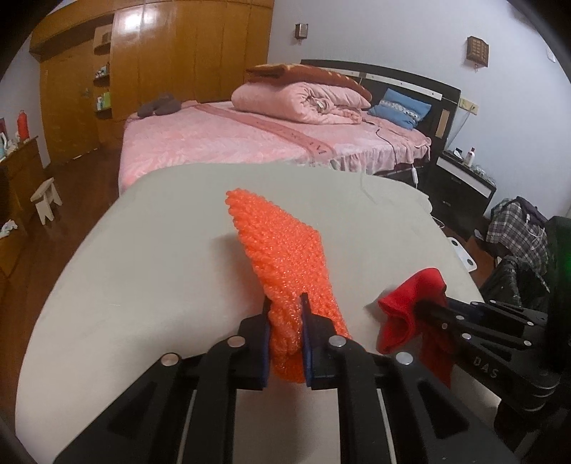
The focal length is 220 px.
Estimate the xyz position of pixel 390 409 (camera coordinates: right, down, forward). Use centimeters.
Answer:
(3.6, 5.7, 5.2)

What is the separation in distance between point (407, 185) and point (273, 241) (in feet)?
1.36

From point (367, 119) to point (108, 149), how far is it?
3.07 metres

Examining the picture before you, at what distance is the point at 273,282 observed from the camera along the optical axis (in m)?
0.12

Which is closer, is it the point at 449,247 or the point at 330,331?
the point at 330,331

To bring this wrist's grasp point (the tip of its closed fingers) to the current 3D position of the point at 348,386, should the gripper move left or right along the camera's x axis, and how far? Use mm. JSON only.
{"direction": "right", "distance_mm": 19}

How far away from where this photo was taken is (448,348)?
11.3 centimetres

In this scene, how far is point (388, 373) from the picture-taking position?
62mm

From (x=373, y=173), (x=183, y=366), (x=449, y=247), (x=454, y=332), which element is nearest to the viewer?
(x=183, y=366)

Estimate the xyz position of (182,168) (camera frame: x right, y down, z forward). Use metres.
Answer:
(-0.192, -0.140, 0.361)

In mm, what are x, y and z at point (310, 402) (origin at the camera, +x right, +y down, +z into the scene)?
(18, 113, 126)

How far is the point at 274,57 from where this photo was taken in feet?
7.76

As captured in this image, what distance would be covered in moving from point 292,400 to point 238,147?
0.70 m

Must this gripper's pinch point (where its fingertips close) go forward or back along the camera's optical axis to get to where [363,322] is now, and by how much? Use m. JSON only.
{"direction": "forward", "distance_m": 0.049}

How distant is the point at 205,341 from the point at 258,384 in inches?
4.25

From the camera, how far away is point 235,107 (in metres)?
1.31

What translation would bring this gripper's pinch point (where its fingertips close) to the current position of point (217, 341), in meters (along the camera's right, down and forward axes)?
(-0.053, 0.042, 0.024)

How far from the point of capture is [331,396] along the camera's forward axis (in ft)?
0.42

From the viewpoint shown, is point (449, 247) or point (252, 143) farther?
point (252, 143)

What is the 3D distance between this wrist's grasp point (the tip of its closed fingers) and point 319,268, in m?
0.04

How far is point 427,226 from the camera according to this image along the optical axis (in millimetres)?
313

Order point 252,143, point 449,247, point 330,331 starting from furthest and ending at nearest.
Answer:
1. point 252,143
2. point 449,247
3. point 330,331

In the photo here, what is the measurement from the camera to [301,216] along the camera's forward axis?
28.7 centimetres

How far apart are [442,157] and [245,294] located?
1605mm

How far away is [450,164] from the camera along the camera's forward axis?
43.58 inches

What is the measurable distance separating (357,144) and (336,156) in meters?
0.19
